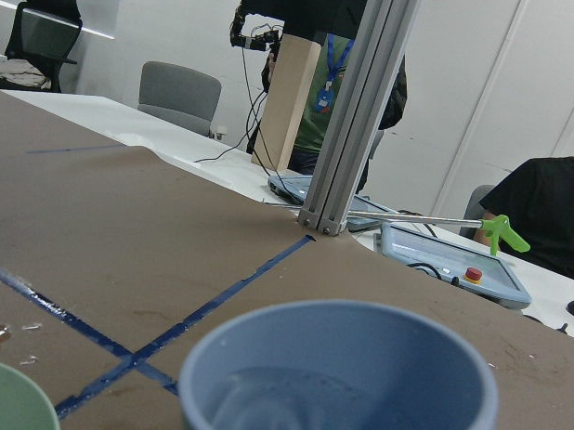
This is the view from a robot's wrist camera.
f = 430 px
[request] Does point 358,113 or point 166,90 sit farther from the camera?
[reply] Point 166,90.
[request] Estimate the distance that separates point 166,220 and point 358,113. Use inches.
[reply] 11.2 inches.
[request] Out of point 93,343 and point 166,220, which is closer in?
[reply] Point 93,343.
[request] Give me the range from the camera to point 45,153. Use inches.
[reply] 24.3 inches.
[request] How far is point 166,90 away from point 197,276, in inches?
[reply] 87.3 inches.
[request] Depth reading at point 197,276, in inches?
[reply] 16.6 inches.
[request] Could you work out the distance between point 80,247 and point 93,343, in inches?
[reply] 5.4 inches.
